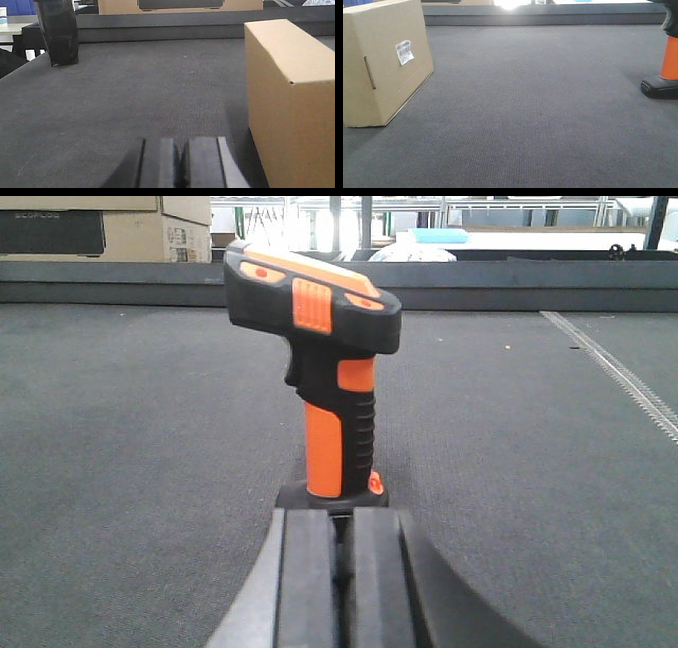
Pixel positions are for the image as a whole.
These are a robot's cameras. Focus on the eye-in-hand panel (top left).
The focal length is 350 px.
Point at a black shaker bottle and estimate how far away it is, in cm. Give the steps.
Location: (55, 18)
Endpoints: (39, 21), (75, 17)
Size in the image = sqrt((75 - 39)^2 + (21 - 17)^2) = 36 px
Real size: about 7.6 cm
Distance = focal length * real size / size in the image = 350 * 7.6 / 36 = 73.9 cm
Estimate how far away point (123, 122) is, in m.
0.513
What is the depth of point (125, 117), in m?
0.532
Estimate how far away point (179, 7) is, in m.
0.990
